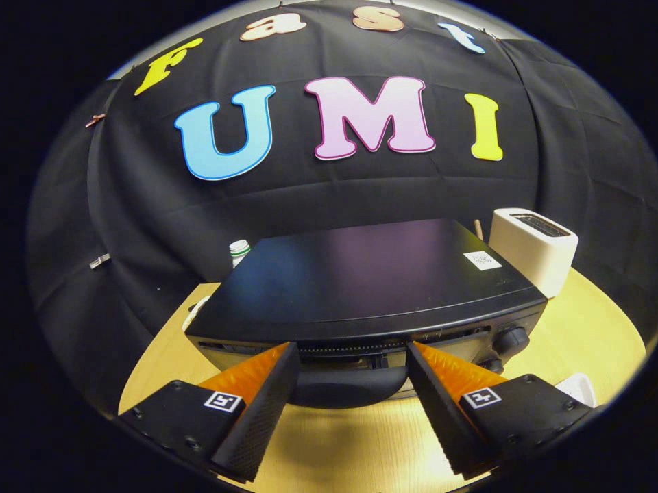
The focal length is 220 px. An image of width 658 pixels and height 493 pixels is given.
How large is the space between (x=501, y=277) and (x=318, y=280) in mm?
175

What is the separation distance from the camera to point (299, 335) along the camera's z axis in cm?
14.7

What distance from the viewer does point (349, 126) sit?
544 millimetres

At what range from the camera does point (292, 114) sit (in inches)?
20.47

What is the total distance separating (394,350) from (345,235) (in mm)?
197

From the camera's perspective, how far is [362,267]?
0.220m

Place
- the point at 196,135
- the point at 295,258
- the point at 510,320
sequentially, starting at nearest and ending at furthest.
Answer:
the point at 510,320 < the point at 295,258 < the point at 196,135

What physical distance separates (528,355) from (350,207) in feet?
1.983

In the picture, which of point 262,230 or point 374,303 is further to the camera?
point 262,230

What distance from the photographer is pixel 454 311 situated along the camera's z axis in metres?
0.139

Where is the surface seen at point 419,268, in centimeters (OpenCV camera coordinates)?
(8.6, 2.3, 20.1)

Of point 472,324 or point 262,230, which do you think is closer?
point 472,324

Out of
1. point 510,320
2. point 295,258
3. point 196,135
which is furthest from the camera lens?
point 196,135

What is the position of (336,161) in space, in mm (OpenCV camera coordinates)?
(17, -272, 589)

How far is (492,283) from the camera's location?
0.509 ft

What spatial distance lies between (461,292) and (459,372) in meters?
0.089

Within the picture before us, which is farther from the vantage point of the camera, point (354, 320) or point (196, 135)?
point (196, 135)

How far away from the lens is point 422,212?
0.656m

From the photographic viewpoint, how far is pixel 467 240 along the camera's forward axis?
236mm

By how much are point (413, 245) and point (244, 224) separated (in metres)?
0.547

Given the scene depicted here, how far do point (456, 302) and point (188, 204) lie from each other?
743 mm

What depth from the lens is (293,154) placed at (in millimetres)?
575

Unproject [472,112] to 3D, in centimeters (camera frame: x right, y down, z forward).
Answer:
(46.0, -53.4, 50.4)
